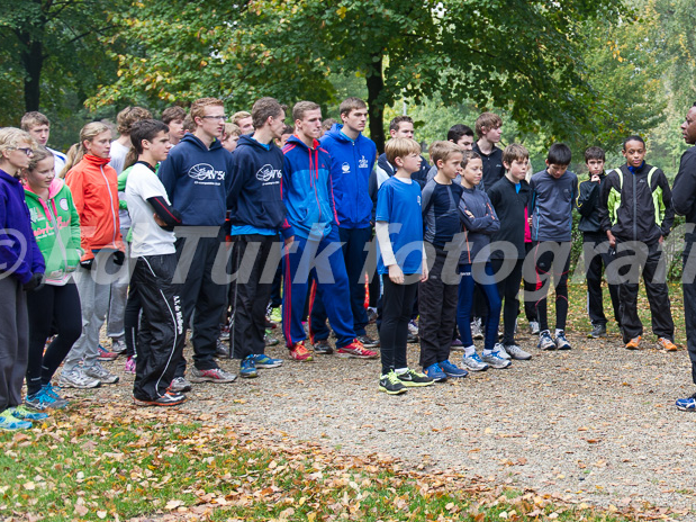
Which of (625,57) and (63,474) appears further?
(625,57)

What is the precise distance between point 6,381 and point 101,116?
2176cm

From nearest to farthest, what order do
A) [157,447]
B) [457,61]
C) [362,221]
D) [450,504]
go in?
[450,504] < [157,447] < [362,221] < [457,61]

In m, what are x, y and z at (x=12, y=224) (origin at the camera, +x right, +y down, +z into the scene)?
(-2.35, -0.26, 5.91)

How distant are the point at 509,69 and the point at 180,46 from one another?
6175 mm

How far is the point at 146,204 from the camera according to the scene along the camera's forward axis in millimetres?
6609

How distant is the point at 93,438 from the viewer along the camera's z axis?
231 inches

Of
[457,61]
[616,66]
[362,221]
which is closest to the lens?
[362,221]

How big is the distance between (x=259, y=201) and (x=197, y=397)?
1.91 meters

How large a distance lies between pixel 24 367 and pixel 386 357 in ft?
9.59

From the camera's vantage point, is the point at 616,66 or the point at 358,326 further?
the point at 616,66

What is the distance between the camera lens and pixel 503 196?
862 cm

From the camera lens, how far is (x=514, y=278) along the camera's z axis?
848 cm

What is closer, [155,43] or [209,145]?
[209,145]

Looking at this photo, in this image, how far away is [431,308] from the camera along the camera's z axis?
24.5ft

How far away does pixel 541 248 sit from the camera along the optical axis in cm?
925

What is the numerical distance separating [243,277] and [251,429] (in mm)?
1954

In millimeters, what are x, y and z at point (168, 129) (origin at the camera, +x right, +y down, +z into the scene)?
(-1455, -1060, 6801)

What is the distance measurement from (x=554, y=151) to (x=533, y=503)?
5.21 metres

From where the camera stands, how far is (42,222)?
6532mm

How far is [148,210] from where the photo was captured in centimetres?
661

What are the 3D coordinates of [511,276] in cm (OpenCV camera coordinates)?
(166, 15, 850)

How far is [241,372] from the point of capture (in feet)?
25.6
